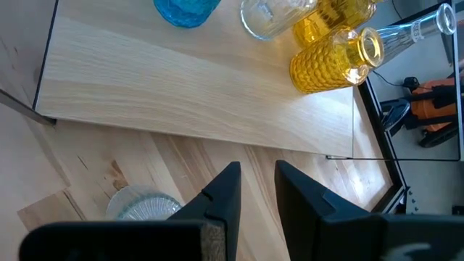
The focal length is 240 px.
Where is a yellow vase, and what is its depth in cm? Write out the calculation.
Position in the image: (330, 66)
Edges: (331, 34), (342, 87)
Size in the image = sqrt((342 - 331)^2 + (87 - 34)^2) = 54 px
True size ≈ 6.1 cm
Depth = focal length * true size / size in the image = 240 * 6.1 / 54 = 27.1 cm
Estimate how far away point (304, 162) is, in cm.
38.6
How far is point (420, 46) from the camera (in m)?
2.542
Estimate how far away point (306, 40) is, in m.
0.336
